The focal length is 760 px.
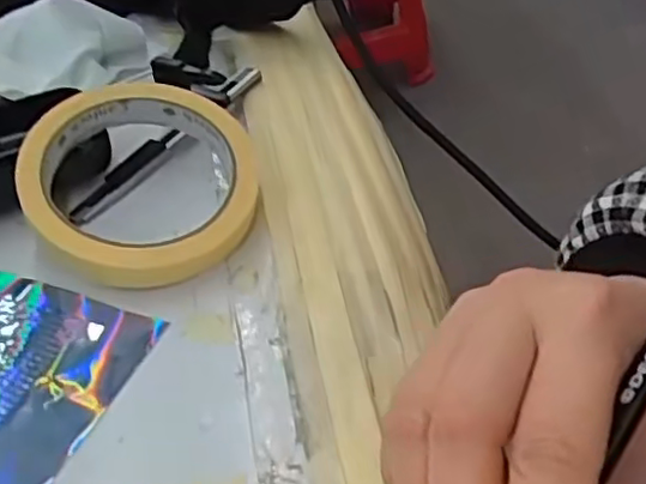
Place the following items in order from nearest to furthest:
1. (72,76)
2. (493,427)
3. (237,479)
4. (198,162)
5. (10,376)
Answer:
(493,427)
(237,479)
(10,376)
(198,162)
(72,76)

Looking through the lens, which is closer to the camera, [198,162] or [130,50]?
[198,162]

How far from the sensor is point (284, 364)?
10.68 inches

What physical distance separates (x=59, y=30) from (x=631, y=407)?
0.349 metres

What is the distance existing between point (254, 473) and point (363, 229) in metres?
0.116

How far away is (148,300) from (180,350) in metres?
0.029

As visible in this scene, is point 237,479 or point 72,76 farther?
point 72,76

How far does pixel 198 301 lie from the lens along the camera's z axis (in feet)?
0.980

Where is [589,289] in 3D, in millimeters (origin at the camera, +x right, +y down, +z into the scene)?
(68, 12, 196)

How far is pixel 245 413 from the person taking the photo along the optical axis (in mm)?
258

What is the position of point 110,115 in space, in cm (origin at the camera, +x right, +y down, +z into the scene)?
(-9.5, -5.6, 33.8)

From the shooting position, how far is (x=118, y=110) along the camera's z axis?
33.7cm

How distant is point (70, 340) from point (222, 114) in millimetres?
122

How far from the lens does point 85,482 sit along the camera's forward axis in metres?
0.240

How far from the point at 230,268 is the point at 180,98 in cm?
8.6

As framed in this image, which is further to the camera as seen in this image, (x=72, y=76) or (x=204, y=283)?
(x=72, y=76)

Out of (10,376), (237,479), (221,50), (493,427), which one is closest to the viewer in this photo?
(493,427)

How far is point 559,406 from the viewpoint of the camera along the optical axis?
180 mm

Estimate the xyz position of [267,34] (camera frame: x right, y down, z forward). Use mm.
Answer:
(-33, -124, 453)

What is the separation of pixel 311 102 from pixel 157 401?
185mm

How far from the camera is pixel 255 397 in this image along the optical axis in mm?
263

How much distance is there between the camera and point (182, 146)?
0.363m

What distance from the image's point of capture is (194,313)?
0.964 ft
